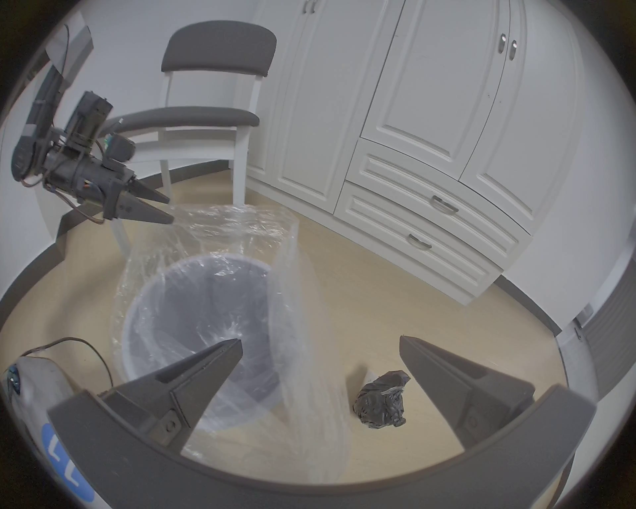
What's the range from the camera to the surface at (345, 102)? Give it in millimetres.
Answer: About 522mm from the camera.
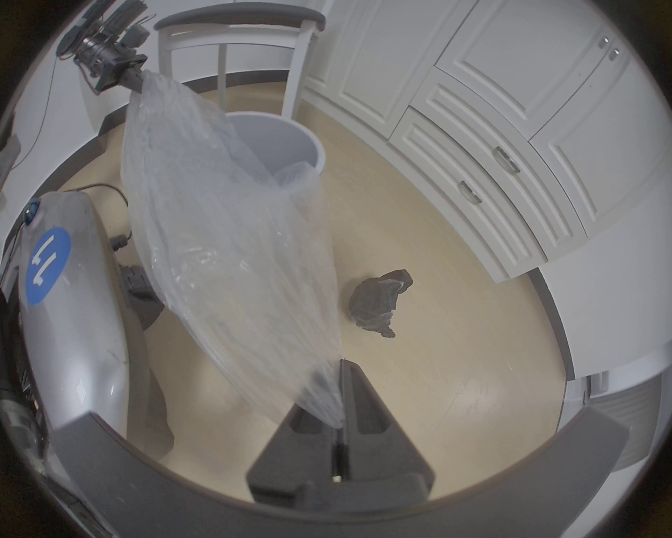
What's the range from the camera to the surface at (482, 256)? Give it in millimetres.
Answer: About 652mm from the camera.
